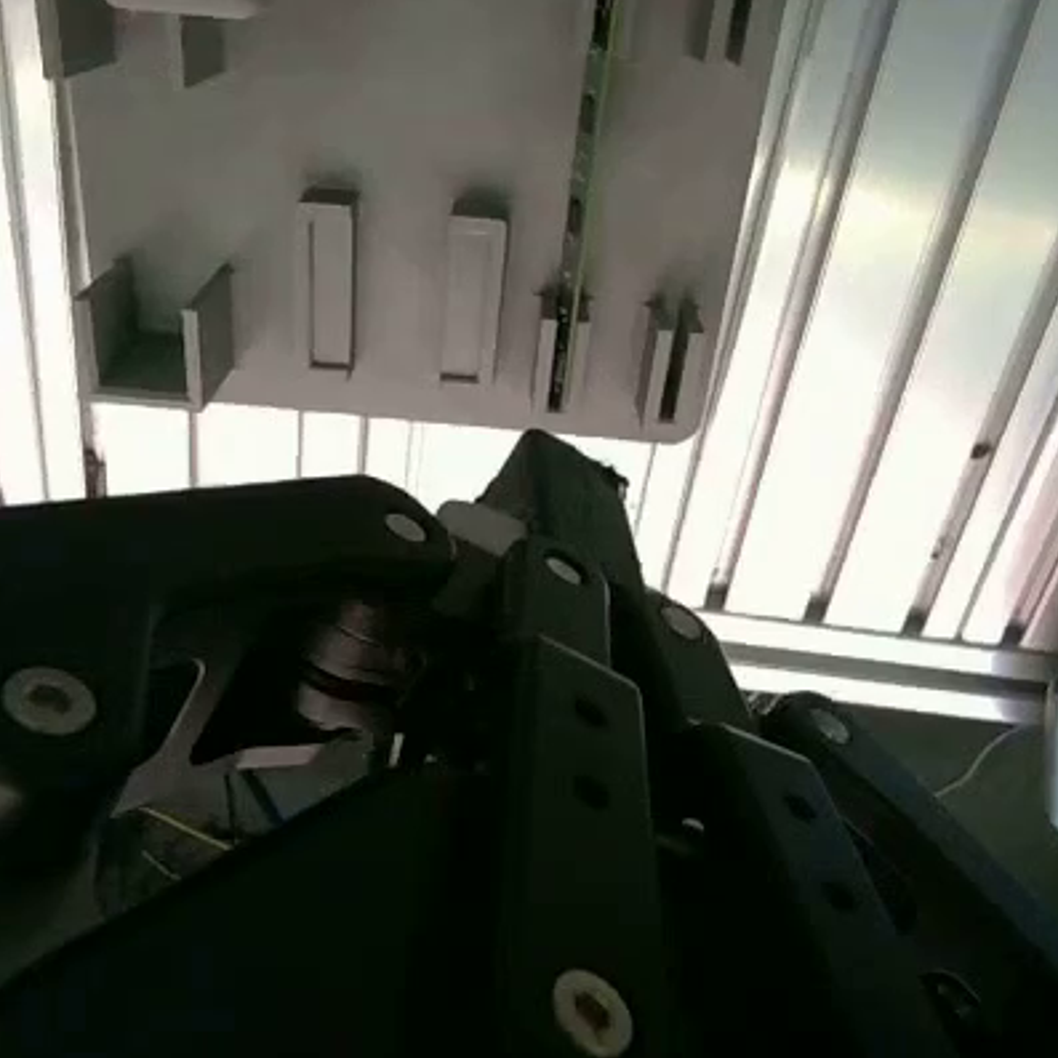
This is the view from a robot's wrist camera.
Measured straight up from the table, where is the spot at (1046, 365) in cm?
0.0 centimetres
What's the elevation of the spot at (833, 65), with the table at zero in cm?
0.0 centimetres
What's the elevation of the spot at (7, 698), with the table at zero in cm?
28.7 centimetres
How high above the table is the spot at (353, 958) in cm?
29.8 centimetres
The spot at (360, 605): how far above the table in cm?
25.2 centimetres
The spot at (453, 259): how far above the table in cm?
1.7 centimetres
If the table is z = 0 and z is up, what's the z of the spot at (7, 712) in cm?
28.9 centimetres
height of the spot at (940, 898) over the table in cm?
27.0 centimetres
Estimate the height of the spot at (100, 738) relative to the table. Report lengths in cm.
28.8 centimetres
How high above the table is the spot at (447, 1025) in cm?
30.1 centimetres
